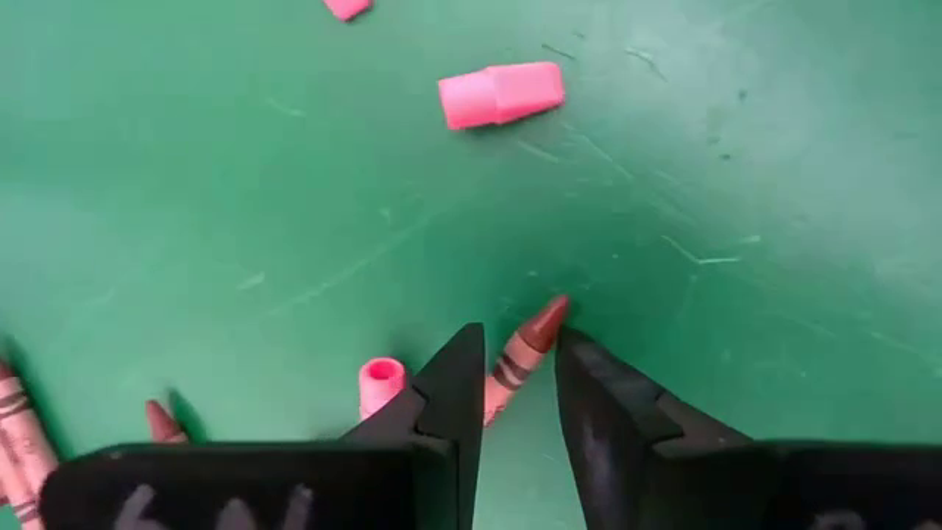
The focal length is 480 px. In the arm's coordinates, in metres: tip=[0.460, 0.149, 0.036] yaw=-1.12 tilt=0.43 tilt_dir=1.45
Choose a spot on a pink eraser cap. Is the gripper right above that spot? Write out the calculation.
Pink eraser cap: pixel (380, 386)
Spot straight below the gripper: (526, 343)
Error right in the image ≈ -0.033 m
Error up in the image ≈ -0.012 m
Image right, in the arm's axes = (cos(yaw), sin(yaw)) = (cos(-1.12), sin(-1.12)) = (0.436, -0.900)
Image up, in the arm's axes = (-sin(yaw), cos(yaw)) = (0.900, 0.436)
Move = error right × image right + error up × image up = -0.033 × (0.436, -0.900) + (-0.012) × (0.900, 0.436) = (-0.025, 0.024) m
Target = tip + move = (0.460, 0.149) + (-0.025, 0.024) = (0.435, 0.173) m
Distance to move = √((-0.025)² + 0.024²) = 0.035 m
Lined up (within 0.02 m)? 0.035 ≥ 0.02, so no
